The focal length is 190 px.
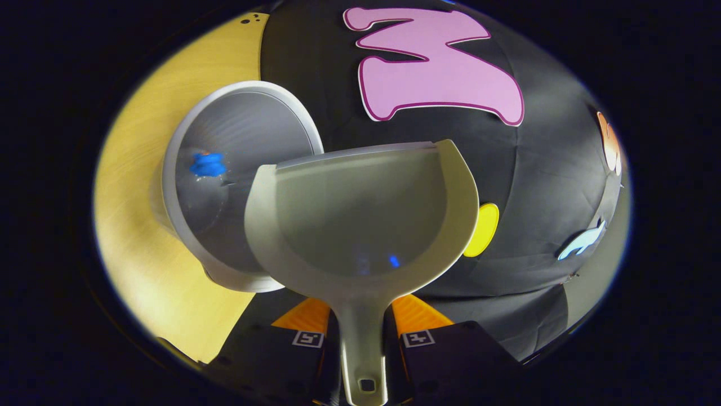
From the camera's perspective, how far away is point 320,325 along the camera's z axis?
3.19 inches

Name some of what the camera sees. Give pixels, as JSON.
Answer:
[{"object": "blue crumpled trash", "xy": [207, 164]}, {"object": "white ribbed garbage bin", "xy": [236, 180]}, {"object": "pale plastic dustpan", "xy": [360, 219]}]

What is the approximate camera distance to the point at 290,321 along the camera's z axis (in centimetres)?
8.1

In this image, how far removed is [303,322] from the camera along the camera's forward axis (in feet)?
0.273
